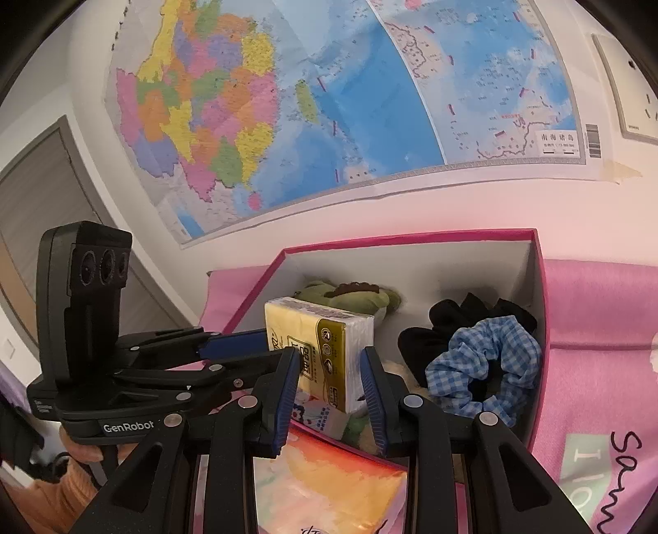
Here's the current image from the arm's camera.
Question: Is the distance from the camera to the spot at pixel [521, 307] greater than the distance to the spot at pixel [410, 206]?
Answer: Nope

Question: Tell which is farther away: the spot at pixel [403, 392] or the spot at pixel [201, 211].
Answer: spot at pixel [201, 211]

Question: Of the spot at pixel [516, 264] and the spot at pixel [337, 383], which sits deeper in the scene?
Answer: spot at pixel [516, 264]

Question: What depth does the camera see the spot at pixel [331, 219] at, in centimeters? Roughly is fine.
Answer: 31

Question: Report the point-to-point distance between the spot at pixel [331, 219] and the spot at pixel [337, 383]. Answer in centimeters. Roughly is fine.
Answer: 23

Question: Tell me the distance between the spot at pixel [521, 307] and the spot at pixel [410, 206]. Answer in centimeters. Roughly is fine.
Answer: 15

